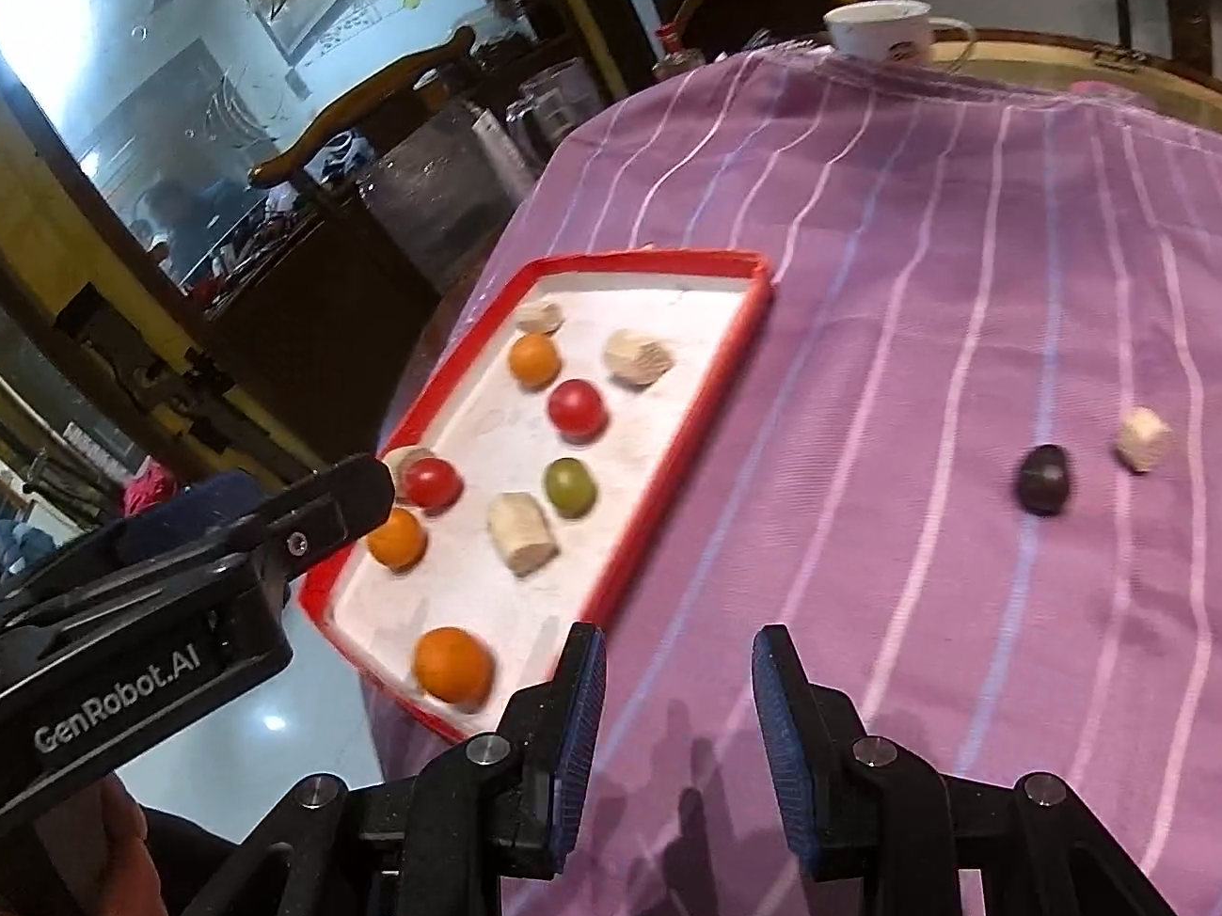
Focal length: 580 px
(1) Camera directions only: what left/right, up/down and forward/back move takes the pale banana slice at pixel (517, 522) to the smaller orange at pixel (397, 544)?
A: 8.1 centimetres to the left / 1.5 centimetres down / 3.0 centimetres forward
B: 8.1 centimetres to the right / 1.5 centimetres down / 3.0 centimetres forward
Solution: A
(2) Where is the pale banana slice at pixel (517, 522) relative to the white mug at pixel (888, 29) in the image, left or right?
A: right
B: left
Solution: B
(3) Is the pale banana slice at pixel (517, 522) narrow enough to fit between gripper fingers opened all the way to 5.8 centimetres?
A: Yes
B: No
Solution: A
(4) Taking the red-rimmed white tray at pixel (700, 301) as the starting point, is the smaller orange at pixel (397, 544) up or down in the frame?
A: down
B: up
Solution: A
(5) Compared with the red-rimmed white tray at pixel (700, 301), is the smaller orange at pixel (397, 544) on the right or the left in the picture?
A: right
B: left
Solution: B
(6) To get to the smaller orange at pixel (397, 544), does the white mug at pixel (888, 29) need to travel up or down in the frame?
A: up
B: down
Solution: B
